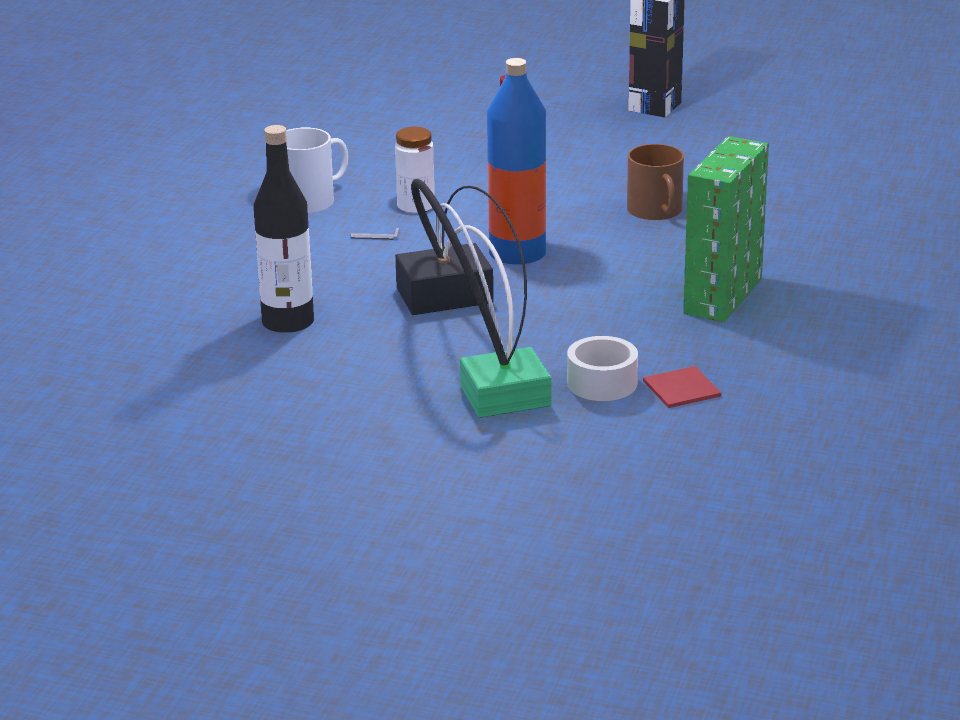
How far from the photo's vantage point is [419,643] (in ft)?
8.323

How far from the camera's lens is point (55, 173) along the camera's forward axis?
12.088ft

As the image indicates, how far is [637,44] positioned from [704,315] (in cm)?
77.1

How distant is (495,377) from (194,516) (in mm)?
460

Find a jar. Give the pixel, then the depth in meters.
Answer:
[413,165], 3.478 meters

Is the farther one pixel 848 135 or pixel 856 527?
pixel 848 135

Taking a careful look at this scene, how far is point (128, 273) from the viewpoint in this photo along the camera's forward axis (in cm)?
336.1

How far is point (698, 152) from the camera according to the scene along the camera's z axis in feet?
12.193

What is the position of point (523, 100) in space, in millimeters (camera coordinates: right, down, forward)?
(64, -381, 3253)

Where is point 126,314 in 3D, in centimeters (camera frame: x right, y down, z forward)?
(-51.8, -6.7, 324.6)

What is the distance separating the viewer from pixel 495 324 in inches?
117.48

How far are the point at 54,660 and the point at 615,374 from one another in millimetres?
876

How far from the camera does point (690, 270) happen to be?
10.436ft

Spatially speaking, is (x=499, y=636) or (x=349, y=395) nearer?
(x=499, y=636)

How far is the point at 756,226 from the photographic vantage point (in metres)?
3.233

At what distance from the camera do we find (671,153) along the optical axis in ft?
11.542

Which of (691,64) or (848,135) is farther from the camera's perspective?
(691,64)

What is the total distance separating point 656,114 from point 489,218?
60.7cm

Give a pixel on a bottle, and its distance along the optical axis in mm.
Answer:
(517,167), 3287 mm
